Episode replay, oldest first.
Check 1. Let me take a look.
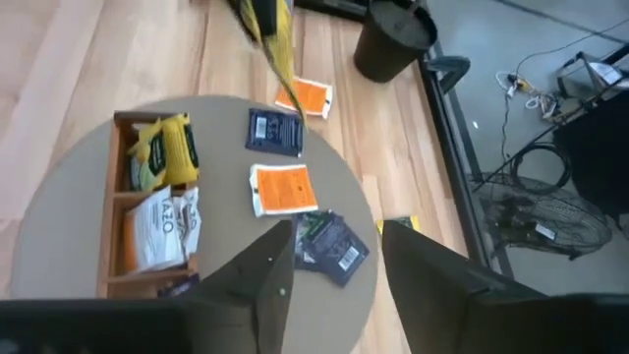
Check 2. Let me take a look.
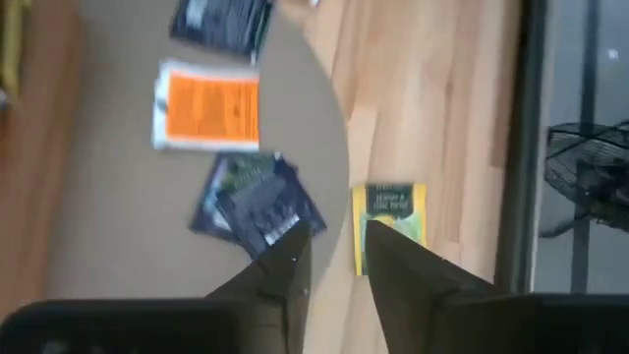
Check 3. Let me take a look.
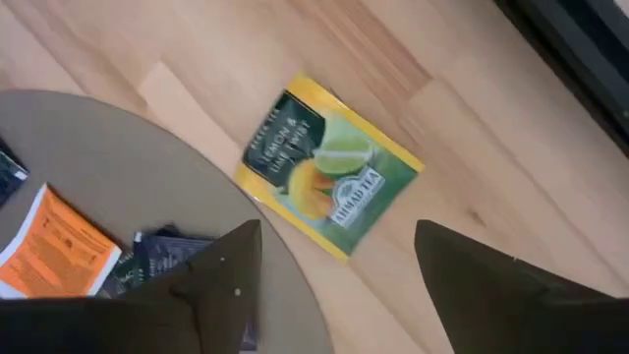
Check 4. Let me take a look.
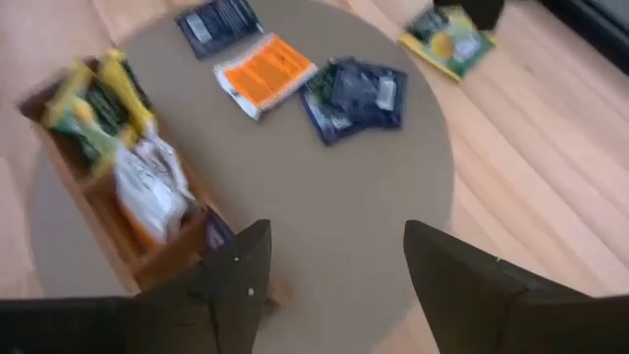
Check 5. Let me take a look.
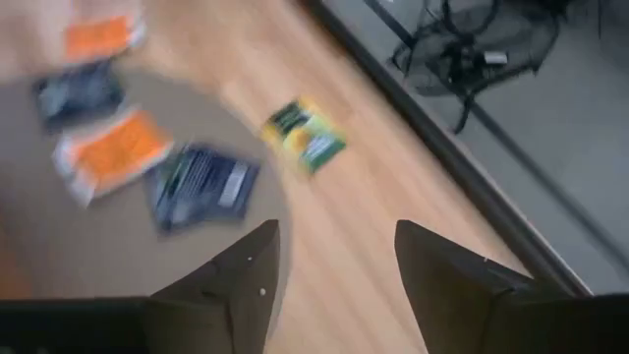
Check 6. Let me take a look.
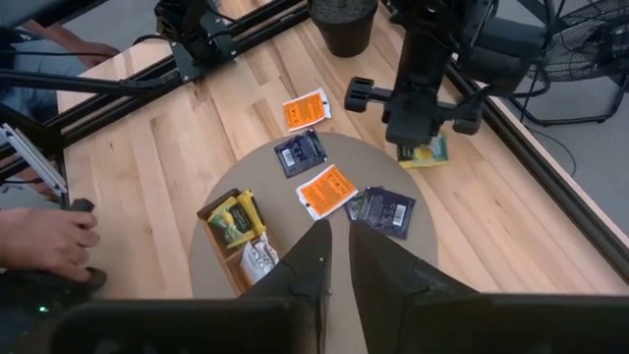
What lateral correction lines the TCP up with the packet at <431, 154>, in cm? 18 cm right
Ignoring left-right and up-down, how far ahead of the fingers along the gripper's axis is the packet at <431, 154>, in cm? 38 cm
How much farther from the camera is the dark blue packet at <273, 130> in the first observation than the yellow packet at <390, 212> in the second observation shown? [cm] 16 cm
